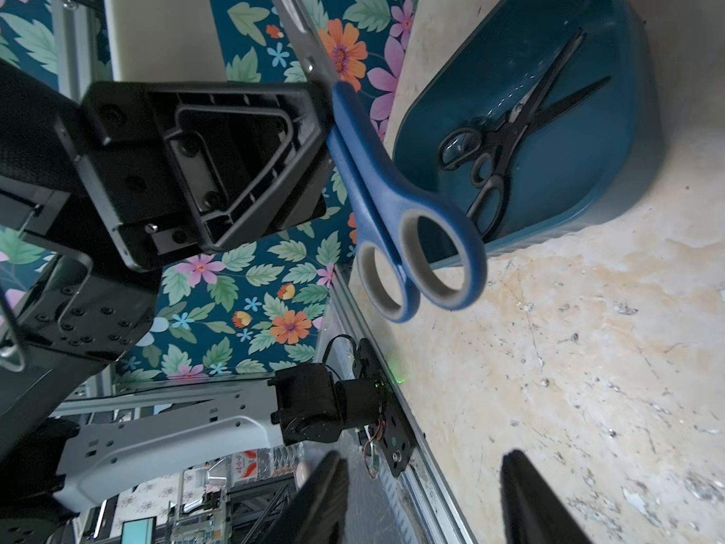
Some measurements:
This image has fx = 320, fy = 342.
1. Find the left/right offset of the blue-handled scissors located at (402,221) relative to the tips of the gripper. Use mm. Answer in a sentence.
The left-right offset of the blue-handled scissors located at (402,221) with respect to the end effector is 3mm to the left.
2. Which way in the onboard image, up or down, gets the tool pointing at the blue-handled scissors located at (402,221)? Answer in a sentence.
To point right at the blue-handled scissors located at (402,221), the image-frame shift for the gripper is up.
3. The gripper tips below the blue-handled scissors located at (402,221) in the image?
Yes.
